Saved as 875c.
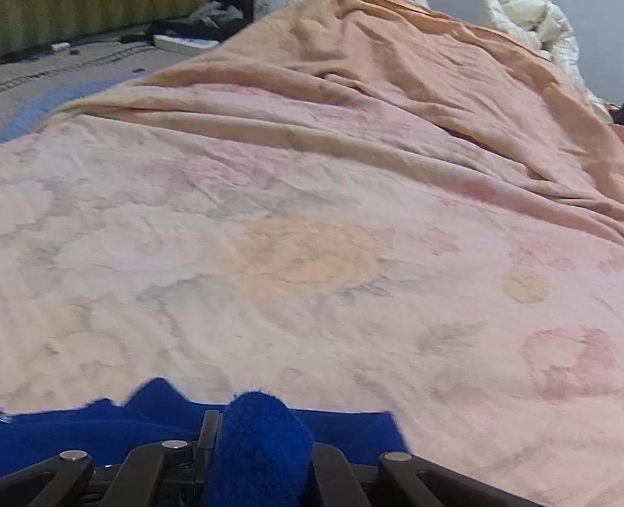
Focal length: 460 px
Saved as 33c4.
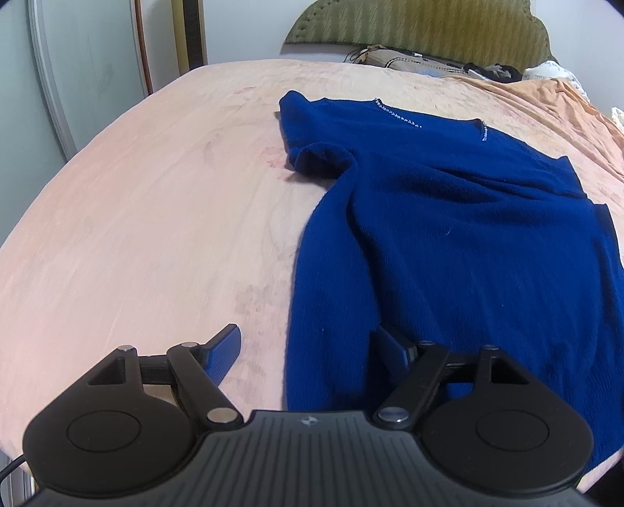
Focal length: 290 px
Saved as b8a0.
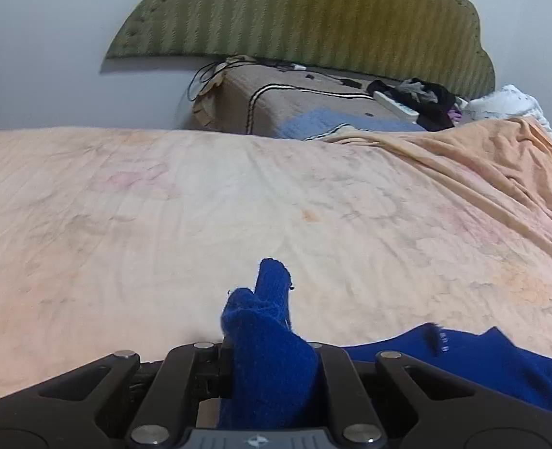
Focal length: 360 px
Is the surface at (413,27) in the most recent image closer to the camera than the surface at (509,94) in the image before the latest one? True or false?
false
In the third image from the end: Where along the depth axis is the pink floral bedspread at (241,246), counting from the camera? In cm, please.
29.3 centimeters
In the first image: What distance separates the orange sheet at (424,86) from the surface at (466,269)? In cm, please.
29.7 centimeters
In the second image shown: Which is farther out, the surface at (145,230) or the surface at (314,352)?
the surface at (145,230)
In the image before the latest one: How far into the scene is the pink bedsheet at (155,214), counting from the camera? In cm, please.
21.8 centimeters
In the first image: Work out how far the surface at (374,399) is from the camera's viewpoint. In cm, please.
21.1 centimeters
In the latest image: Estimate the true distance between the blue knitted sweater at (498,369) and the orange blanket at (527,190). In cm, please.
47.4 centimeters
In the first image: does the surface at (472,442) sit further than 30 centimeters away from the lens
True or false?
false
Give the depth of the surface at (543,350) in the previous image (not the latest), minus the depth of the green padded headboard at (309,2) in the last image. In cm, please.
-103.0 centimeters
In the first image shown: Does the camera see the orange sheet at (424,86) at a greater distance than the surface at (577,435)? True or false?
true
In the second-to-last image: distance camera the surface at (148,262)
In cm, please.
18.5 centimeters
